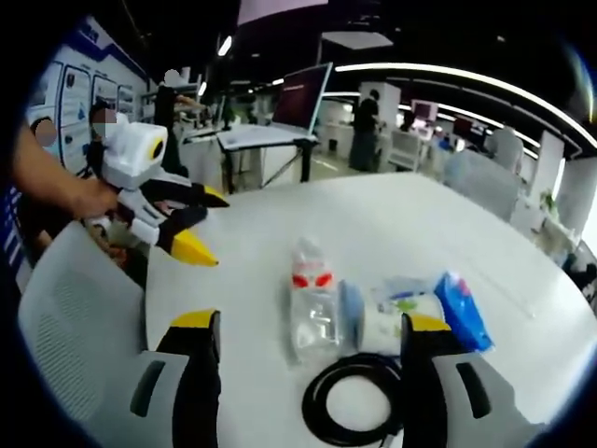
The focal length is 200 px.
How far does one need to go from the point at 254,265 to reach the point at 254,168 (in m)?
1.812

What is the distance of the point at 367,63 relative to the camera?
10.901 ft

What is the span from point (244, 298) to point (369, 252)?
22.8 cm

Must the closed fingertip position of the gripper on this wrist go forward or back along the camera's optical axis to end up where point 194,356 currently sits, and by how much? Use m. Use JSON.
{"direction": "back", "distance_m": 0.068}

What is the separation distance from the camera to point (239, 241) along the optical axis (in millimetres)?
347

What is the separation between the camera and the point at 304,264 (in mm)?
232

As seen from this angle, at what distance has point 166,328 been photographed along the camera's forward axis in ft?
0.591

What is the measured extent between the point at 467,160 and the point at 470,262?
0.924 meters

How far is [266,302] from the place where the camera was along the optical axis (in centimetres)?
24.2

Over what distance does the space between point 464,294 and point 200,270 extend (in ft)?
1.317

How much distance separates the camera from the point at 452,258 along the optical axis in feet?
1.121

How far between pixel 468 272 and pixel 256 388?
0.426 meters

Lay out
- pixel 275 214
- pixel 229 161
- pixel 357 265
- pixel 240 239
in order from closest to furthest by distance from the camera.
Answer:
pixel 357 265 → pixel 240 239 → pixel 275 214 → pixel 229 161

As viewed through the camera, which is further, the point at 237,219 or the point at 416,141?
the point at 416,141

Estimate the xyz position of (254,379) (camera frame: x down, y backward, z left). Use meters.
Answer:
(0.156, -0.154, 0.054)

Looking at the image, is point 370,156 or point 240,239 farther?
point 370,156

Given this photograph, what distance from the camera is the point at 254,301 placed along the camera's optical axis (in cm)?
24.3

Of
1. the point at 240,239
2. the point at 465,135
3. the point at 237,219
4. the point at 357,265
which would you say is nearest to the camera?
the point at 357,265

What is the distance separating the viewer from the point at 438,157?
12.429 feet

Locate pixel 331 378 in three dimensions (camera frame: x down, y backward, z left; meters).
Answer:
(0.149, -0.153, -0.024)

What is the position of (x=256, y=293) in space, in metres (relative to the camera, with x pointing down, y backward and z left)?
(0.090, -0.253, 0.068)

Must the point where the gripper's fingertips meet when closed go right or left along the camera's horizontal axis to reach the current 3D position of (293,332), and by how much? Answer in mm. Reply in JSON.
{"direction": "left", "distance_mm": 25}

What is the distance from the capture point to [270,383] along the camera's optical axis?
0.153 m

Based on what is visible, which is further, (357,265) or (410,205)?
(410,205)

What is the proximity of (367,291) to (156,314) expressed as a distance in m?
0.298

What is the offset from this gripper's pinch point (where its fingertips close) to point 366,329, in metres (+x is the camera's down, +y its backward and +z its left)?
(0.039, -0.032, -0.043)

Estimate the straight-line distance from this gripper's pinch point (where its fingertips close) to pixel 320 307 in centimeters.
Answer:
6.1
